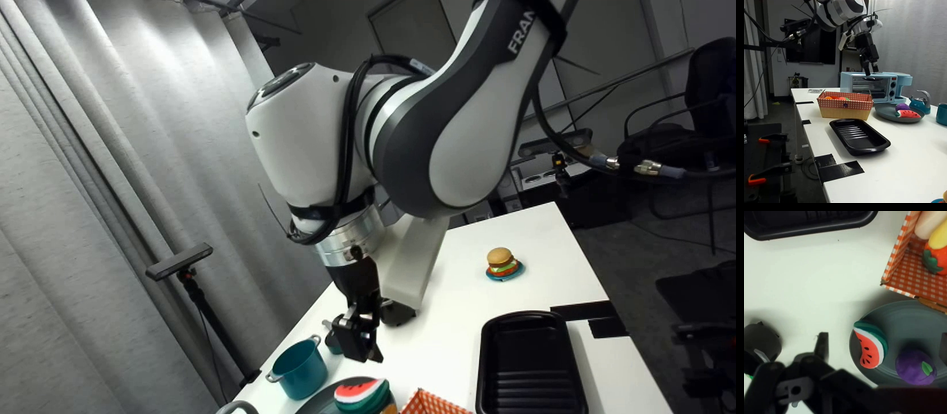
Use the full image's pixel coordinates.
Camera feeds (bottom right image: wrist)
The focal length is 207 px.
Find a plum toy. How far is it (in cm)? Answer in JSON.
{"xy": [916, 368], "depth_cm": 36.4}
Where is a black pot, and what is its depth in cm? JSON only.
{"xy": [763, 338], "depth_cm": 48.2}
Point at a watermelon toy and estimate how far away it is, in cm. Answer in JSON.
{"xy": [870, 349], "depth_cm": 38.2}
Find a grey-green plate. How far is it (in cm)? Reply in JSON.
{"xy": [910, 324], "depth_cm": 39.5}
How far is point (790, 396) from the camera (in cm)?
11.4
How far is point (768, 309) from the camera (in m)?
0.481
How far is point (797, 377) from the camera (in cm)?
11.1
